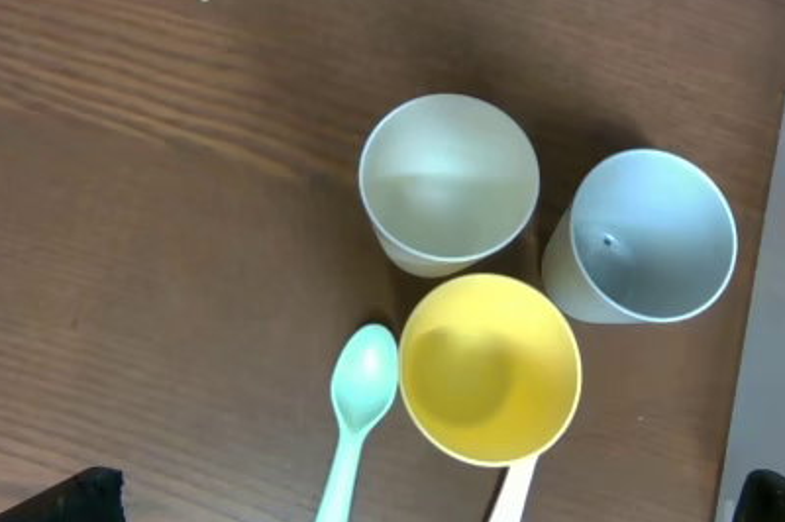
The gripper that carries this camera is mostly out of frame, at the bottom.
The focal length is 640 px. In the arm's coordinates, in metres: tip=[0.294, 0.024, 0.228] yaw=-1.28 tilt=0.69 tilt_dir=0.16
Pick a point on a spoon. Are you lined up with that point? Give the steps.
Spoon: at (366, 373)
Going straight down, the gripper lands at: (365, 451)
Gap right in the image ≈ -0.001 m
Gap up in the image ≈ 0.039 m
Image right, in the arm's axes = (cos(yaw), sin(yaw)) = (cos(-1.28), sin(-1.28)) = (0.287, -0.958)
Image up, in the arm's axes = (-sin(yaw), cos(yaw)) = (0.958, 0.287)
Move = gap right × image right + gap up × image up = -0.001 × (0.287, -0.958) + 0.039 × (0.958, 0.287) = (0.037, 0.012) m
Goal = tip + move = (0.294, 0.024) + (0.037, 0.012) = (0.331, 0.036) m
Distance to move = √(0.037² + 0.012²) = 0.039 m
Lined up (within 0.02 m)? 0.039 ≥ 0.02, so no
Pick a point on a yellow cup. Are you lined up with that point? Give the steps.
Yellow cup: at (487, 344)
Going straight down, the gripper lands at: (365, 451)
Gap right in the image ≈ 0.062 m
Gap up in the image ≈ 0.056 m
Image right, in the arm's axes = (cos(yaw), sin(yaw)) = (cos(-1.28), sin(-1.28)) = (0.287, -0.958)
Image up, in the arm's axes = (-sin(yaw), cos(yaw)) = (0.958, 0.287)
Move = gap right × image right + gap up × image up = 0.062 × (0.287, -0.958) + 0.056 × (0.958, 0.287) = (0.071, -0.043) m
Goal = tip + move = (0.294, 0.024) + (0.071, -0.043) = (0.365, -0.019) m
Distance to move = √(0.071² + (-0.043)²) = 0.083 m
Lined up (within 0.02 m)? 0.083 ≥ 0.02, so no
